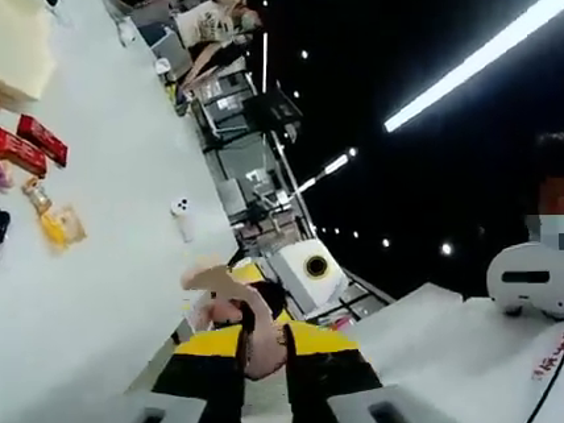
distance camera the spot at pixel (185, 169)

The camera is separated from the spot at pixel (185, 169) by 113.9 centimetres.

At what distance from the camera does the spot at pixel (207, 253) appear?

From the viewpoint of this photo, the spot at pixel (207, 253) is 97.9 centimetres away.

Which has the larger distance to the camera, the spot at pixel (384, 88) or the spot at pixel (74, 297)?

Given the spot at pixel (384, 88) and the spot at pixel (74, 297), the farther one from the lens is the spot at pixel (384, 88).

How far are the spot at pixel (207, 253) and the spot at pixel (185, 169) from each other?

The 3D distance between the spot at pixel (207, 253) and the spot at pixel (185, 169) comes to 40.0 centimetres.

